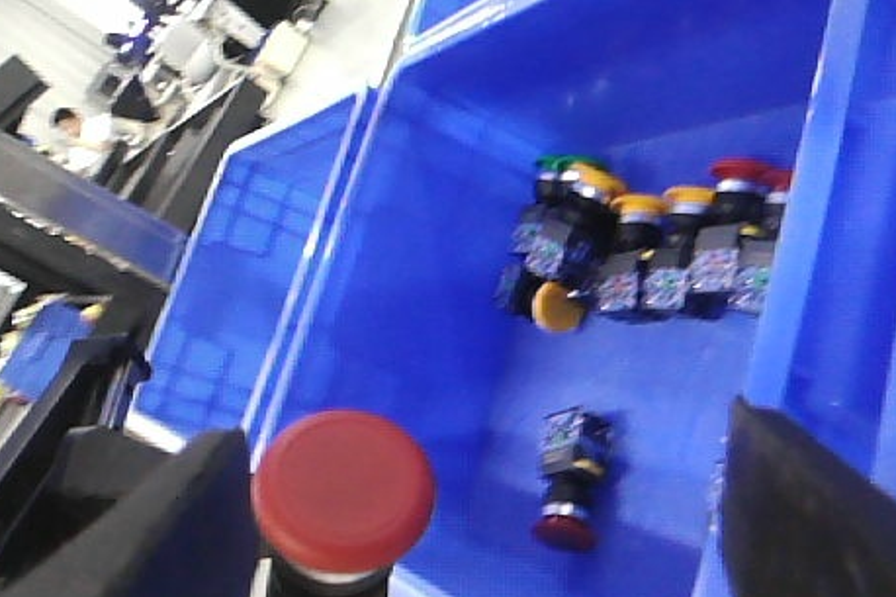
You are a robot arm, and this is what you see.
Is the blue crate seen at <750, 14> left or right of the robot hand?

right

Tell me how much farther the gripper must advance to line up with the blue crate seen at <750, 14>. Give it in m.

0.387

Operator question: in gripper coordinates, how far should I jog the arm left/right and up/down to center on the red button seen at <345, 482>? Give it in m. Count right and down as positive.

-0.030, 0.054

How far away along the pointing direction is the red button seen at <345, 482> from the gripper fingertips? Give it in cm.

7.8

